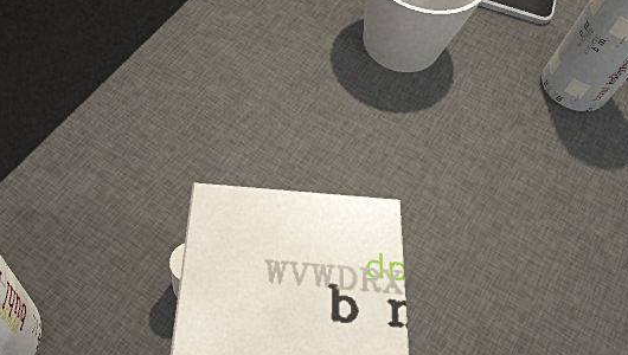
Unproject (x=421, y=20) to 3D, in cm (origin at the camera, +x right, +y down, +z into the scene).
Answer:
(7.5, -11.0, 47.0)

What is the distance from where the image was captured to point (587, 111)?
21.10 inches

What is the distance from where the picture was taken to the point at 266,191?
239 mm

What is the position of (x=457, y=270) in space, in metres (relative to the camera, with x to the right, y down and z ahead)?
(0.096, 0.062, 0.459)

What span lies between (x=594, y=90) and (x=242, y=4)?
0.283m

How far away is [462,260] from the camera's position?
46.3cm

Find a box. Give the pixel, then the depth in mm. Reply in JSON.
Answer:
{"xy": [289, 314], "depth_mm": 218}

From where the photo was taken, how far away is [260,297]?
0.721 feet

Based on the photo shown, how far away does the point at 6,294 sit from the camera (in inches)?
12.79

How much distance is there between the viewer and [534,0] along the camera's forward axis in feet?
1.920

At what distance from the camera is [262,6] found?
0.555 meters

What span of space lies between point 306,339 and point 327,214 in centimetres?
4.5

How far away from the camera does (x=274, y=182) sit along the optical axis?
0.473m
